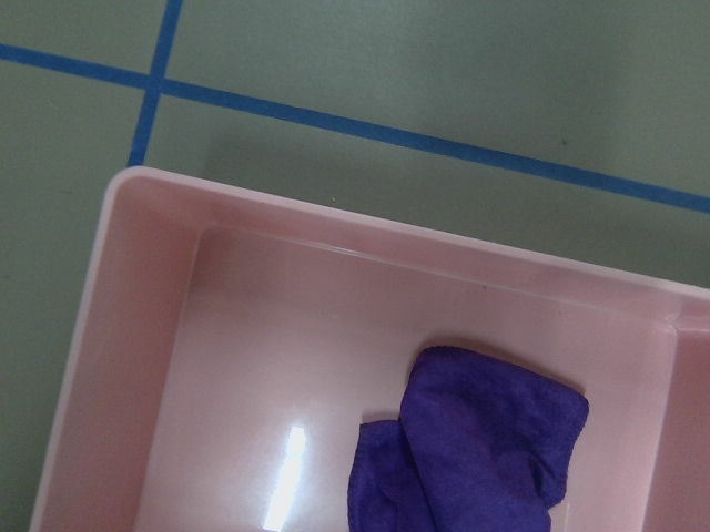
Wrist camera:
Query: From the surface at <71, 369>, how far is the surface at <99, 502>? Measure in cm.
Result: About 9.0 centimeters.
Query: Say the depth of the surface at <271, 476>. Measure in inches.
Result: About 12.3 inches.
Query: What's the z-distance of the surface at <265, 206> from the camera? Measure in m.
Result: About 0.228 meters.
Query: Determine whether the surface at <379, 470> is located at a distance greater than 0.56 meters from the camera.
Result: No.
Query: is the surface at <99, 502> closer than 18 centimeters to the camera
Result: No.
